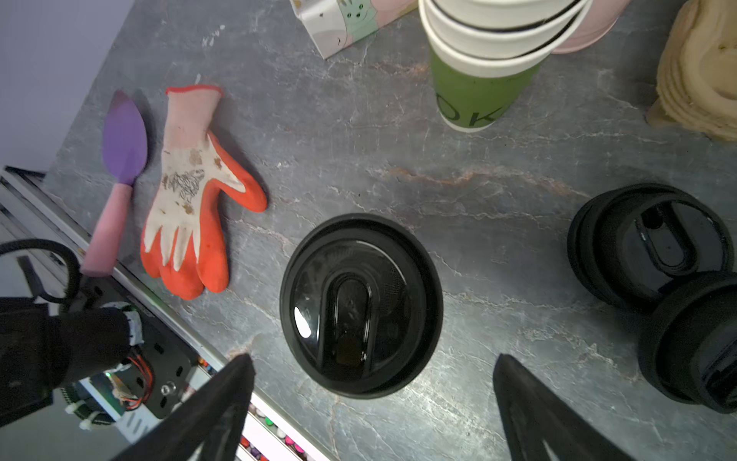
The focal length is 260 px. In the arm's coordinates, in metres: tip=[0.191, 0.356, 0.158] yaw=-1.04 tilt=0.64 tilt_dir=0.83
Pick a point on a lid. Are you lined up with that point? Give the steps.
Lid: at (362, 295)
Spot straight below the gripper: (383, 350)
Offset right in the image ≈ -0.010 m
Offset up in the image ≈ 0.023 m
Image right, in the arm's axes = (cos(yaw), sin(yaw)) = (cos(-1.04), sin(-1.04)) = (0.506, -0.862)
Image up, in the arm's axes = (-sin(yaw), cos(yaw)) = (0.862, 0.506)
Move = offset right × image right + offset up × image up = -0.010 × (0.506, -0.862) + 0.023 × (0.862, 0.506) = (0.015, 0.020) m
New position = tip + move = (0.191, 0.356) + (0.015, 0.020) = (0.206, 0.376) m
Length of the move = √(0.015² + 0.020²) = 0.025 m
Lined up (within 0.02 m)? 0.025 ≥ 0.02, so no
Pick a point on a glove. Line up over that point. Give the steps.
Glove: at (182, 242)
Spot straight below the gripper: (383, 350)
Offset right in the image ≈ -0.232 m
Offset up in the image ≈ 0.056 m
Image right, in the arm's axes = (cos(yaw), sin(yaw)) = (cos(-1.04), sin(-1.04)) = (0.506, -0.862)
Image up, in the arm's axes = (-sin(yaw), cos(yaw)) = (0.862, 0.506)
Move = offset right × image right + offset up × image up = -0.232 × (0.506, -0.862) + 0.056 × (0.862, 0.506) = (-0.069, 0.228) m
New position = tip + move = (0.191, 0.356) + (-0.069, 0.228) = (0.122, 0.584) m
Length of the move = √((-0.069)² + 0.228²) = 0.238 m
Lined up already (within 0.02 m)? 0.238 ≥ 0.02, so no
